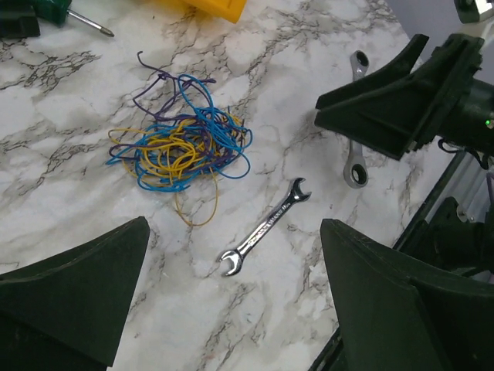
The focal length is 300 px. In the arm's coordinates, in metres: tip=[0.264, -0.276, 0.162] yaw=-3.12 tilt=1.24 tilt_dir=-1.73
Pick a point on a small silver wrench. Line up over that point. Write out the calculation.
Small silver wrench: at (356, 175)
Spot straight below the gripper: (165, 254)
Offset right in the picture ≈ 0.250 m
Offset up in the picture ≈ 0.118 m
Picture right, in the arm's axes = (cos(yaw), sin(yaw)) = (cos(-3.12), sin(-3.12)) = (-1.000, -0.022)
Picture up, in the arm's axes = (-sin(yaw), cos(yaw)) = (0.022, -1.000)
Move = offset right × picture right + offset up × picture up = 0.250 × (-1.000, -0.022) + 0.118 × (0.022, -1.000) = (-0.247, -0.123) m
Target = tip + move = (0.264, -0.276) + (-0.247, -0.123) = (0.017, -0.399) m
Distance to move = √((-0.247)² + (-0.123)²) = 0.276 m
Lined up to begin with (within 0.02 m)? 0.276 ≥ 0.02, so no
